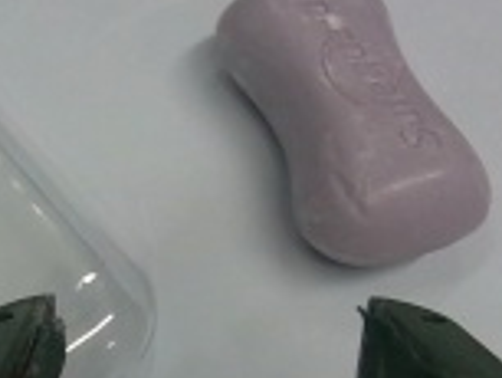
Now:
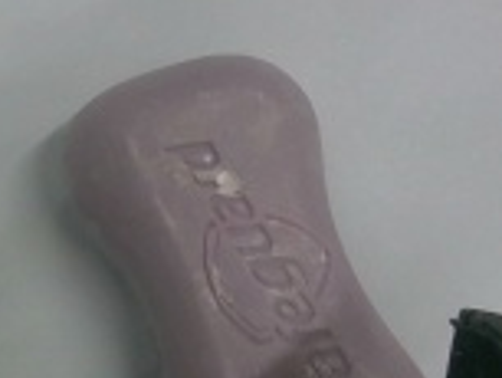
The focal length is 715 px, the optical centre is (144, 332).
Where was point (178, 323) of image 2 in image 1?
[304, 101]
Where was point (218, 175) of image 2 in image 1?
[328, 18]
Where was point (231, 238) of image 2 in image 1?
[338, 50]
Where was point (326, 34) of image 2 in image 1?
out of view
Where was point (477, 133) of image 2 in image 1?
[499, 48]
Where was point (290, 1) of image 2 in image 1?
out of view
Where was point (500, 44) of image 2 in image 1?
out of view
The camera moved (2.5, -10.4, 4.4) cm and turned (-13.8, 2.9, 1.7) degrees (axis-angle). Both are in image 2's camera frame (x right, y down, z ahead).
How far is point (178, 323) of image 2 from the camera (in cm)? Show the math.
In image 1: (304, 101)
Lens distortion: small
Corrected for the turn = (304, 101) rotated by (13.8, -2.9, -1.7) degrees = (272, -111)
Shift in y = -111 - 323 = -434 px
Pixels from centre = -111 - 332 = -443 px
Depth = (focal length * move down - pixels from centre * move ahead) / shift = (715 * (-10.4) - (-443) * 4.4) / (-434) = (-7436 - (-1949.2)) / (-434) = -5486.8 / (-434) = 12.6 cm
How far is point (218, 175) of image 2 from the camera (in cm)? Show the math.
In image 1: (328, 18)
Lens distortion: small
Corrected for the turn = (328, 18) rotated by (13.8, -2.9, -1.7) degrees = (301, -217)
Shift in y = -217 - 175 = -392 px
Pixels from centre = -217 - 332 = -549 px
Depth = (focal length * move down - pixels from centre * move ahead) / shift = (715 * (-10.4) - (-549) * 4.4) / (-392) = (-7436 - (-2415.6)) / (-392) = -5020.4 / (-392) = 12.8 cm
